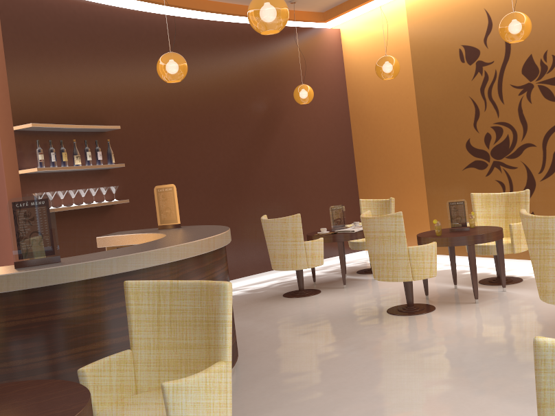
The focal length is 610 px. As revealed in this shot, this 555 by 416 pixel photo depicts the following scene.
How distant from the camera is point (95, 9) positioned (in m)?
7.21

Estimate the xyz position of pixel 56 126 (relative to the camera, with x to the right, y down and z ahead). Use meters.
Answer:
(-2.30, -0.85, 6.31)

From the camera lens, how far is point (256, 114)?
9.03 meters

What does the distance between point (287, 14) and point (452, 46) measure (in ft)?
14.8

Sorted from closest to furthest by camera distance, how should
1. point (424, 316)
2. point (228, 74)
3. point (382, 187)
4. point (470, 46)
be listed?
point (424, 316) → point (470, 46) → point (228, 74) → point (382, 187)

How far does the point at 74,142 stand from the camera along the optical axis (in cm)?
667

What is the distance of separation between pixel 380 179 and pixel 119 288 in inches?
258

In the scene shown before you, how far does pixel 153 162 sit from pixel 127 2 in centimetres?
204

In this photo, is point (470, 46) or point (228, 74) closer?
point (470, 46)

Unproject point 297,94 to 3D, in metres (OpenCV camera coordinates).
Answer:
(0.28, -1.64, 8.76)

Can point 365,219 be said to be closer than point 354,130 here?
Yes

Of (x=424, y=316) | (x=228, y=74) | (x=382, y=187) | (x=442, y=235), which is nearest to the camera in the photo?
(x=424, y=316)

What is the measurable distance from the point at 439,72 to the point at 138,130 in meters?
4.14

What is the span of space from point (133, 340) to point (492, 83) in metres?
6.12

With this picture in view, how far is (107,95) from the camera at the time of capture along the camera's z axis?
729 cm

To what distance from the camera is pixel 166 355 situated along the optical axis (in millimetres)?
3118

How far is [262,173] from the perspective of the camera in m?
9.07

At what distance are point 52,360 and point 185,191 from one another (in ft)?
15.8

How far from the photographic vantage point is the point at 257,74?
9066mm

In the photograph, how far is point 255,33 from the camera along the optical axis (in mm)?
9061

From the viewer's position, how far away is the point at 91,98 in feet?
23.2

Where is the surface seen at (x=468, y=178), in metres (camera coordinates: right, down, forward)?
(2.56, -0.40, 8.16)

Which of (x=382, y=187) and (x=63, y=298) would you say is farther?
(x=382, y=187)
